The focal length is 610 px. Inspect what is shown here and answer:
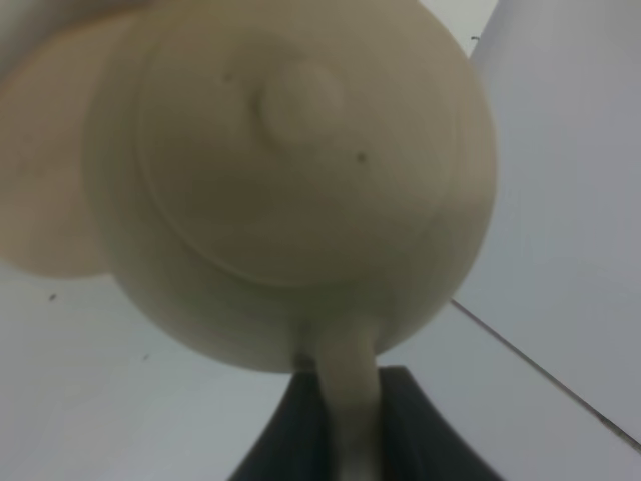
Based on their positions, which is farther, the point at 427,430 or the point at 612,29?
the point at 612,29

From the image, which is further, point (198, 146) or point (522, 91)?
point (522, 91)

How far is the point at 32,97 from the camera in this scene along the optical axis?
197 millimetres

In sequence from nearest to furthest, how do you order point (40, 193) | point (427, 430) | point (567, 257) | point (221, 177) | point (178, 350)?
point (427, 430) → point (221, 177) → point (40, 193) → point (178, 350) → point (567, 257)

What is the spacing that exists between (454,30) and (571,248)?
172 mm

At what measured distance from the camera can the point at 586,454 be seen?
17.81 inches

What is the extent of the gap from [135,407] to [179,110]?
0.868 ft

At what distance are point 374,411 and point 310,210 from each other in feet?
0.171

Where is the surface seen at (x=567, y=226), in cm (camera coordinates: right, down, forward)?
(17.2, -1.0, 43.4)

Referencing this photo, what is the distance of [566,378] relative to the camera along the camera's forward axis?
17.88 inches

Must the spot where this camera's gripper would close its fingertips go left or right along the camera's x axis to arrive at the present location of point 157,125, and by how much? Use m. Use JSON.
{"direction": "left", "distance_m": 0.040}

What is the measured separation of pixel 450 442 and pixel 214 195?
7.7cm

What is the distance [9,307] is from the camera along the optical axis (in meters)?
0.246

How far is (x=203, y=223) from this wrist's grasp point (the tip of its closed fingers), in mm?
48

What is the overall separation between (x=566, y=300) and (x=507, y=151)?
0.380ft

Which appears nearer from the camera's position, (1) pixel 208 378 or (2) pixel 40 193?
(2) pixel 40 193

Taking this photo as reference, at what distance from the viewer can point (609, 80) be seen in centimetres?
40.3

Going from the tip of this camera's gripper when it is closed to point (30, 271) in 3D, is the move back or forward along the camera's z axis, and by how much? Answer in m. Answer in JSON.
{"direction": "forward", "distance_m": 0.113}

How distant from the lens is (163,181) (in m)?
0.139

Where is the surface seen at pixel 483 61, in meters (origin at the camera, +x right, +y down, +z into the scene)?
(0.117, -0.132, 0.450)

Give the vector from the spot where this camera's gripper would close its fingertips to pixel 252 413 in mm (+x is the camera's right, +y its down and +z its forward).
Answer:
(-61, 115, 395)

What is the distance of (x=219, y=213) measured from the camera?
0.138 meters

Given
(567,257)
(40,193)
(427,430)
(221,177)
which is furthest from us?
(567,257)

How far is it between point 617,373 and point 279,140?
380 millimetres

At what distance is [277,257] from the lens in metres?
0.136

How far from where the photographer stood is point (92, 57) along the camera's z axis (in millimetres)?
199

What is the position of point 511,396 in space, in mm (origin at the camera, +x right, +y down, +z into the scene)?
(146, 121, 478)
